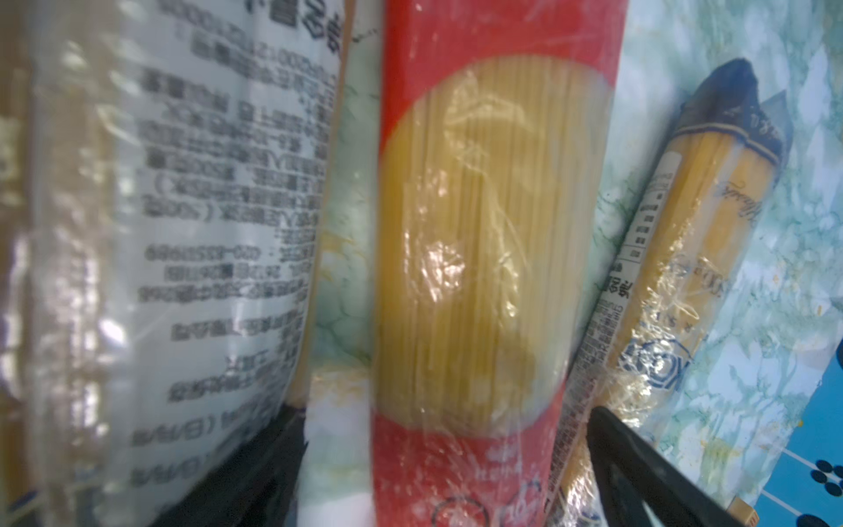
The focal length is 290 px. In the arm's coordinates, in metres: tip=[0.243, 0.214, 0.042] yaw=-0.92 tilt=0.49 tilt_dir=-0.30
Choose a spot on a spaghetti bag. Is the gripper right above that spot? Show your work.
Spaghetti bag: pixel (498, 73)
Going straight down, the gripper lands at: (439, 423)
Gap right in the picture: about 0.015 m
Gap up in the picture: about 0.098 m
Picture right, in the arm's axes = (cos(yaw), sin(yaw)) = (cos(-0.92), sin(-0.92)) = (0.606, -0.796)
Picture up, in the arm's axes = (-sin(yaw), cos(yaw)) = (0.796, 0.606)
Move = gap right * picture right + gap up * picture up = 0.015 * (0.606, -0.796) + 0.098 * (0.796, 0.606) = (0.087, 0.047) m
New position = tip + move = (0.243, 0.214) + (0.087, 0.047) = (0.330, 0.261) m
Length of the move = sqrt(0.087^2 + 0.047^2) = 0.099 m
Lined up (within 0.02 m)? 0.099 >= 0.02, so no
